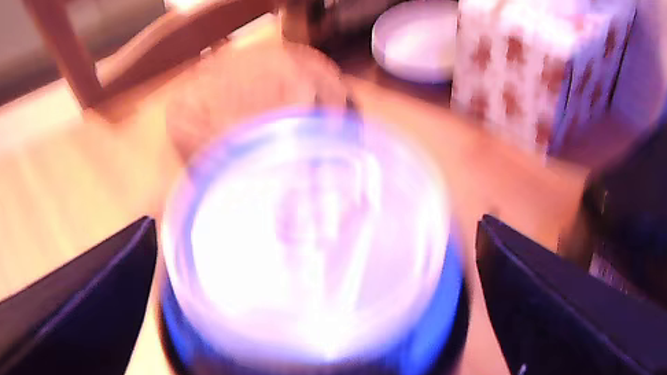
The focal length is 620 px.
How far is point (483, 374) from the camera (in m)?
0.432
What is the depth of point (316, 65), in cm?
64.9
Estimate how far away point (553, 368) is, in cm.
10.0
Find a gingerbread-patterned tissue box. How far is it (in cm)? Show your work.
Pixel: (534, 73)
Opposite edges: (457, 51), (615, 76)
Size in the image = √((615 - 457)² + (76 - 51)²) = 160 px
True size ≈ 14.0 cm
Distance = focal length · true size / size in the image = 620 · 14.0 / 160 = 54.2 cm
